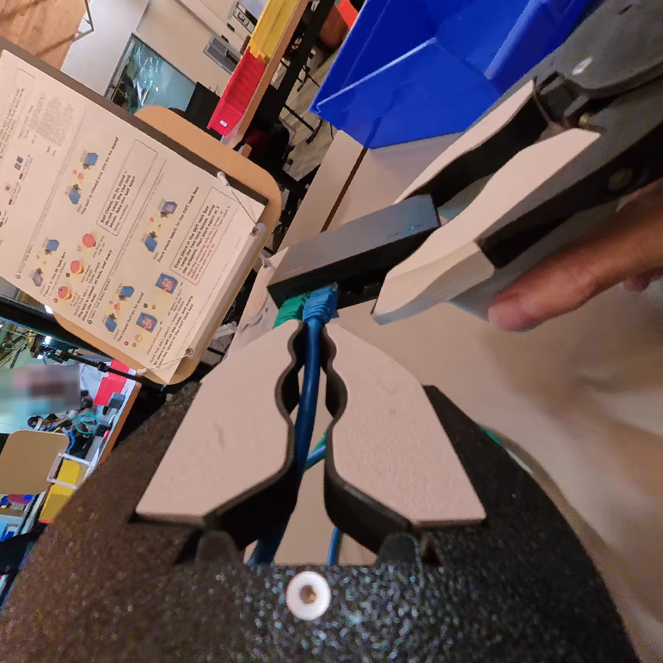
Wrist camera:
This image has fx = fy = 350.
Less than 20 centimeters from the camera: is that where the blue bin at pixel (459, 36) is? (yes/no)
No
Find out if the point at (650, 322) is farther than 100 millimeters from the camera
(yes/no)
Yes
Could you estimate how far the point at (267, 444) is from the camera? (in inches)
2.9 inches
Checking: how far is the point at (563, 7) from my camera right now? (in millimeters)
299 millimeters
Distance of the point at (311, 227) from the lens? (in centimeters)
61.2 centimeters
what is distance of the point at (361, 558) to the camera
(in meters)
0.251 meters
